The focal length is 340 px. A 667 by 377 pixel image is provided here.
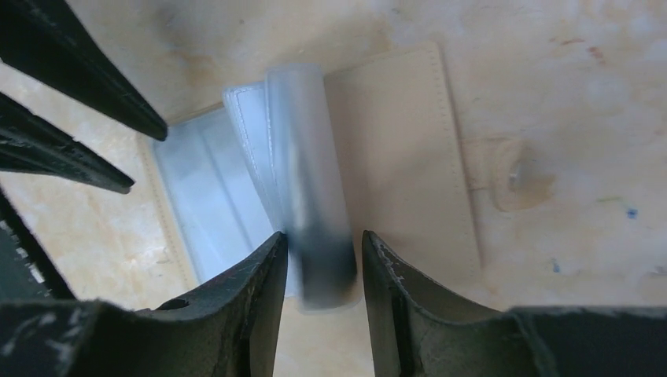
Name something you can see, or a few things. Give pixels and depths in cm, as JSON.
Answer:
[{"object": "blurred grey-blue strip", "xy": [311, 173], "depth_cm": 13.6}]

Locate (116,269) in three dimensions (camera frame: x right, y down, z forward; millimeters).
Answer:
(-140, 50, 217)

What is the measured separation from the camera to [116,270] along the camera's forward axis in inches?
8.53

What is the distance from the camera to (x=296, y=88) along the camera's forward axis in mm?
131

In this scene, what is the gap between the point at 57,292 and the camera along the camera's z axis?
239 millimetres

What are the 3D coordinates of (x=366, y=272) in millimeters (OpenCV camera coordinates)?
(12, 30, 127)

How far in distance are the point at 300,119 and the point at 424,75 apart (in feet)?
0.179

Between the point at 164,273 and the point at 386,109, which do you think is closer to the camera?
the point at 386,109

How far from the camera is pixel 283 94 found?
132 millimetres

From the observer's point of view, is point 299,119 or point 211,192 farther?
point 211,192

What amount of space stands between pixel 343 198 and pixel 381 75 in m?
0.055

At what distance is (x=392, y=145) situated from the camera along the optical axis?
150 mm

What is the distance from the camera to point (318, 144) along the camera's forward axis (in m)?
0.135

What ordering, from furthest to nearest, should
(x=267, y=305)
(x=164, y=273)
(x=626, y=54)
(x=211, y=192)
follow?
1. (x=164, y=273)
2. (x=211, y=192)
3. (x=626, y=54)
4. (x=267, y=305)

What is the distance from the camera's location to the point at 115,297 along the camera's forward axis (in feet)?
0.733

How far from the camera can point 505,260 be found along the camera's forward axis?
14.7 centimetres

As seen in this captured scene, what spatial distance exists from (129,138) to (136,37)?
0.054m

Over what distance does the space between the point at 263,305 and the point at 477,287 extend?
0.350 ft
